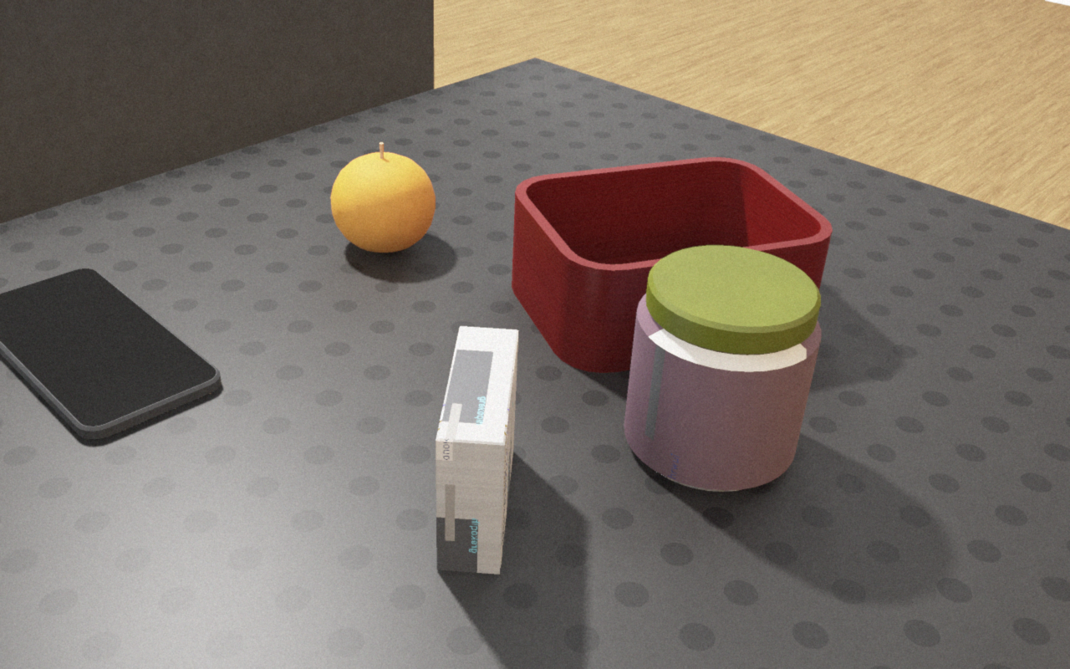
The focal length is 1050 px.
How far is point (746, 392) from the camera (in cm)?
47.2
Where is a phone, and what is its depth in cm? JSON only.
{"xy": [99, 354], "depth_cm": 57.1}
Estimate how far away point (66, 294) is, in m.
0.621
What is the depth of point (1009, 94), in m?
3.357
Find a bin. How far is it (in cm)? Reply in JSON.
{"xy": [641, 230], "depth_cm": 69.8}
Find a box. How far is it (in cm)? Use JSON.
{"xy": [476, 451], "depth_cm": 42.1}
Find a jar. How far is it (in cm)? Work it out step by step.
Position in the image: (721, 366)
Opposite edges: (701, 489), (741, 247)
Size in pixels = sqrt((741 - 701)**2 + (489 - 247)**2) = 245 px
Real size ~ 11.9 cm
Distance from the camera = focal length * real size / size in pixels = 1050 * 11.9 / 245 = 51.0 cm
